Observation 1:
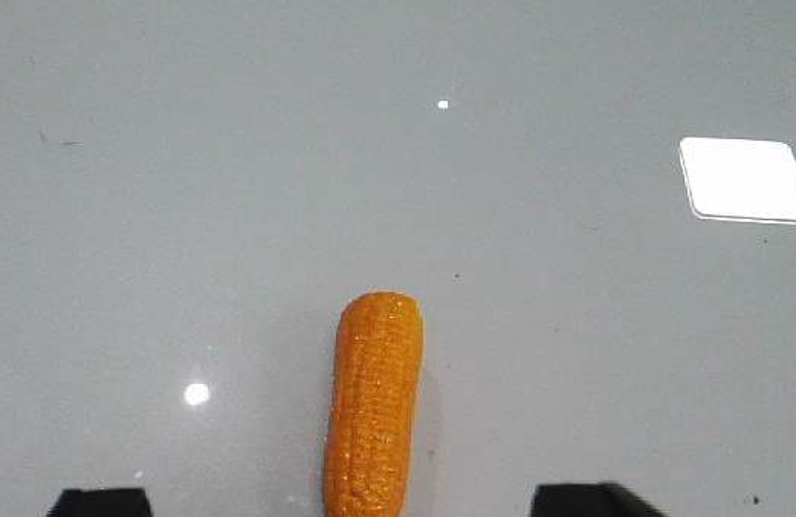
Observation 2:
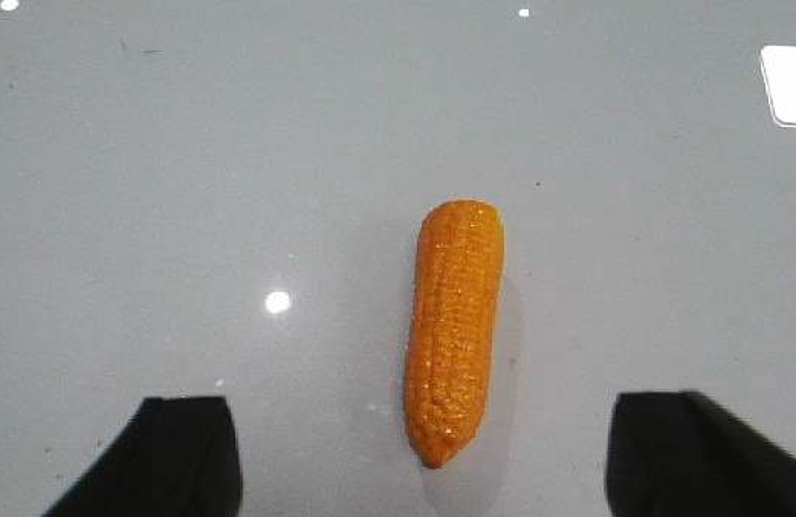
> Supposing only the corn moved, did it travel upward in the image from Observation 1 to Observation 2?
yes
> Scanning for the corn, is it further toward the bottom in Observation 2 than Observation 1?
no
